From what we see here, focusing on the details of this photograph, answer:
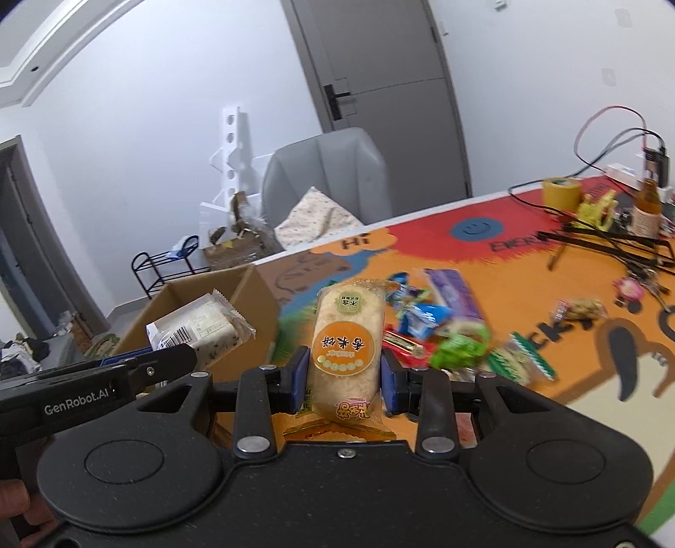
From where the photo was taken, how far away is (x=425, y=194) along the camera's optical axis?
80.71 inches

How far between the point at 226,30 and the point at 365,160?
1.455 metres

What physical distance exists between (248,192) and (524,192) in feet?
5.575

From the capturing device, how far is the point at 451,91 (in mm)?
1682

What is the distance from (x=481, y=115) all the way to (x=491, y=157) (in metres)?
0.243

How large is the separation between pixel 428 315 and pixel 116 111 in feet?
8.118

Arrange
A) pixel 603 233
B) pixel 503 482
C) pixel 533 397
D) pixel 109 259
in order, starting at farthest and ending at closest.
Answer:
pixel 109 259 > pixel 603 233 > pixel 533 397 > pixel 503 482

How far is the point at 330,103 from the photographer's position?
172.1 centimetres

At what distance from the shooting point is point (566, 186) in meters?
0.439

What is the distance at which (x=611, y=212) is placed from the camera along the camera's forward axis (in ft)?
1.183

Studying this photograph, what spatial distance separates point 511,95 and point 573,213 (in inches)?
38.98

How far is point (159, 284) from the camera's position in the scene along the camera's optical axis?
2.261 meters

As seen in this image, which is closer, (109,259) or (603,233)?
(603,233)

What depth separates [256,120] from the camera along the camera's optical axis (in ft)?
5.737

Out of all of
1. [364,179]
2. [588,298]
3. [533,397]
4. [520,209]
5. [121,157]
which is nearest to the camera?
[533,397]

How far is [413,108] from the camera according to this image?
1.753 meters

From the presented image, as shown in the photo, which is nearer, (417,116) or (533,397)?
(533,397)

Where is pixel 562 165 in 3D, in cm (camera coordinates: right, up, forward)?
(79.4, 41.6, 91.1)

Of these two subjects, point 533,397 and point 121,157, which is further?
point 121,157

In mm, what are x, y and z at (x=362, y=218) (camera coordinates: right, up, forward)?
(56, 219, 1138)

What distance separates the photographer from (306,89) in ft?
5.478

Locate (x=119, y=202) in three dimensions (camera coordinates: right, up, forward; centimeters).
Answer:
(-176.2, 58.3, 193.0)

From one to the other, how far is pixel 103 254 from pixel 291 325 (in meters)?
2.673
